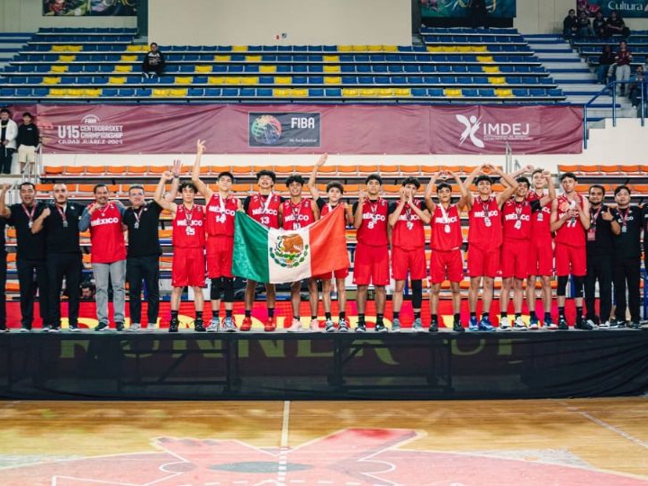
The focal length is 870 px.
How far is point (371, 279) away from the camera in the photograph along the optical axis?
10293 mm

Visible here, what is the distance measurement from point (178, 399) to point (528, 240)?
15.2 ft

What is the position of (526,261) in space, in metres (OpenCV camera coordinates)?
(2.41, 0.22, 10.49)

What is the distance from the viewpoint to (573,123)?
19.5 meters

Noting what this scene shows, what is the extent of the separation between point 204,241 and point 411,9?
17.2 meters

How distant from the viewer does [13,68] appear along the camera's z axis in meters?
23.4

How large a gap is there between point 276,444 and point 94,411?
2690 millimetres

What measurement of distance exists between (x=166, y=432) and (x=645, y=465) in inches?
173

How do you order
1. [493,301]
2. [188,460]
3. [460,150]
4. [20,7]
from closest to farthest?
[188,460] → [493,301] → [460,150] → [20,7]

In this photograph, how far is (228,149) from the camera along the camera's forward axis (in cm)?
1903

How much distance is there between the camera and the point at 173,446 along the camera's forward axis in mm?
7891

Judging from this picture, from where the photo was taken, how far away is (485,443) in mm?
8114

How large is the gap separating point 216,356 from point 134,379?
1.02 metres

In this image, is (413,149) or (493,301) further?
(413,149)

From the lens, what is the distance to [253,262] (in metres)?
10.2

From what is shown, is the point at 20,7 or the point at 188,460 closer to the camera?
the point at 188,460

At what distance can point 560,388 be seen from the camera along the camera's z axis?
10575 millimetres

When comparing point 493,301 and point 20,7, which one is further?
point 20,7

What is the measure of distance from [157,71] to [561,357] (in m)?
15.3

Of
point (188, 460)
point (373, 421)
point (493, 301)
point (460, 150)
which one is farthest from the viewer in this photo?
point (460, 150)

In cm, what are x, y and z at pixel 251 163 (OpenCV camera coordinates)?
(-161, -177, 1917)

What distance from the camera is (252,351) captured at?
1032cm

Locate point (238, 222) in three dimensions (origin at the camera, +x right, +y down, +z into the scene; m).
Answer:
(-1.01, -0.24, 10.27)
